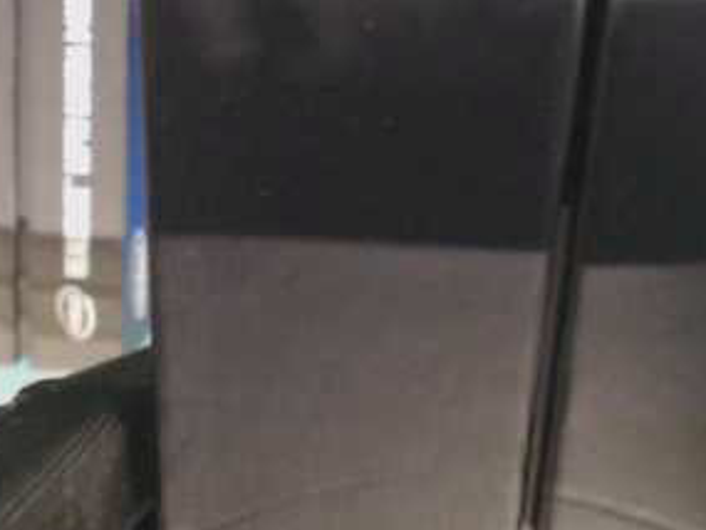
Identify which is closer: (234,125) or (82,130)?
(234,125)

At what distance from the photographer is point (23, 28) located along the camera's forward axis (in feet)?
1.101

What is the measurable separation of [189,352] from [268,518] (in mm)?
17

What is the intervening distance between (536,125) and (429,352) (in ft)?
0.067

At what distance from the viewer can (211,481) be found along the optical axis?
12.3cm

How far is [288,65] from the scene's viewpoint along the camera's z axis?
4.03 inches

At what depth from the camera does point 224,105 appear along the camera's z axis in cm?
10.4

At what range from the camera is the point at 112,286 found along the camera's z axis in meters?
0.354

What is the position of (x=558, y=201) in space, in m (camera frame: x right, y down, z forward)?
(0.014, -0.004, 0.111)

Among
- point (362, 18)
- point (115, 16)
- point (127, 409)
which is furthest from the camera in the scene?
point (115, 16)

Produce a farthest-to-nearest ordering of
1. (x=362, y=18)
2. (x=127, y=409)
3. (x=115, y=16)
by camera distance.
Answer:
(x=115, y=16) → (x=127, y=409) → (x=362, y=18)

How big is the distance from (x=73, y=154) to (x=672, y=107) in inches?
9.90

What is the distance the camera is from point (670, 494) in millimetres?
124

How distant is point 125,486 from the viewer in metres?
0.121

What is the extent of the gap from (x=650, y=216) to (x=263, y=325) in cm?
2.9

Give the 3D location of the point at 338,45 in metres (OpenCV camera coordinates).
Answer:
(-0.001, -0.014, 0.102)

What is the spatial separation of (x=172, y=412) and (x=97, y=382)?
1.1 cm

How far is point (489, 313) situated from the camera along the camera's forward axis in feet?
0.379

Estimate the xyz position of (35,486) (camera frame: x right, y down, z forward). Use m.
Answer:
(-0.020, 0.014, 0.104)

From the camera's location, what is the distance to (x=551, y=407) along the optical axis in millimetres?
122

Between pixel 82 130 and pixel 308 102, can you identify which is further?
pixel 82 130

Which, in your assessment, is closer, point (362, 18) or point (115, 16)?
point (362, 18)
